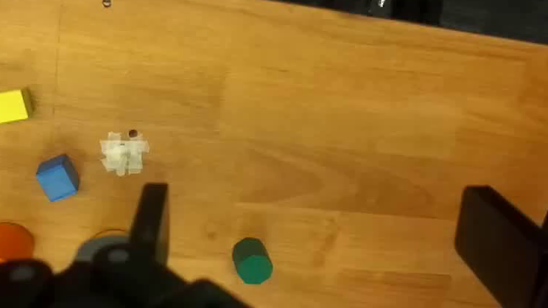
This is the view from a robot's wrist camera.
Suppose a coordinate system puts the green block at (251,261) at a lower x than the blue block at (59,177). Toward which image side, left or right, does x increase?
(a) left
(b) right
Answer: (a)
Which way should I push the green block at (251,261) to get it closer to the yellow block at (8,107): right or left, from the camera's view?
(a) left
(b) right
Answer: (a)
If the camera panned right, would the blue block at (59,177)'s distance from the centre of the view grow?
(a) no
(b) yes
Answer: (b)
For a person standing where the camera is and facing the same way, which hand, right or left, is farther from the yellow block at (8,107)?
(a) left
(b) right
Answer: (b)
